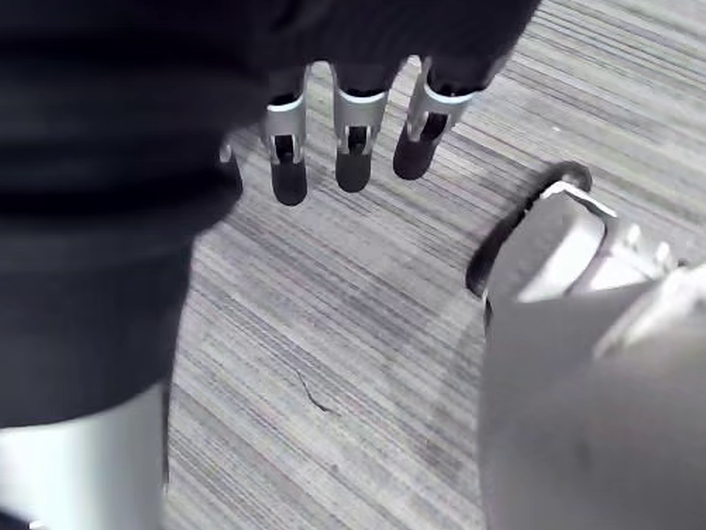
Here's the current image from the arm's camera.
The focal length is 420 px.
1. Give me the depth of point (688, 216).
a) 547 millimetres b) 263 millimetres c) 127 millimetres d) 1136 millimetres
a
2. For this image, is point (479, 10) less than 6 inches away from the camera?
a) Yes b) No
a
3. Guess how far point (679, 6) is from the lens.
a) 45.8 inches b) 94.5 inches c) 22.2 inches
c
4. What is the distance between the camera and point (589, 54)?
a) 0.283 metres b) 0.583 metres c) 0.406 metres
b
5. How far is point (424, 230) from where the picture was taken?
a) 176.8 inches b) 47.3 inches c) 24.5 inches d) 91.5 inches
c
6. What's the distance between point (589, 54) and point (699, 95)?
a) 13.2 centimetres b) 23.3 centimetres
a
